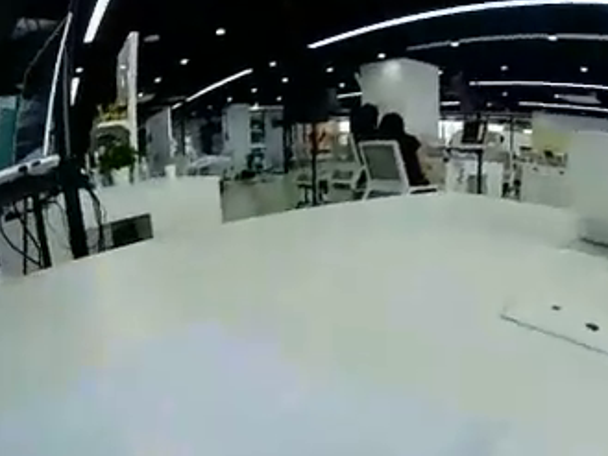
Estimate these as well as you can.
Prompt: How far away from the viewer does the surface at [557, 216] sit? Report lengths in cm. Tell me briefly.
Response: I'd say 60.3 cm.

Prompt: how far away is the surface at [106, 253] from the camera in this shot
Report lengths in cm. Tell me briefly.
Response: 49.0 cm from the camera.

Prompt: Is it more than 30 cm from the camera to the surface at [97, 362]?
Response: No

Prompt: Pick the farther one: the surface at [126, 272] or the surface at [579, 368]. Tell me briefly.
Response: The surface at [126, 272], it's more distant.

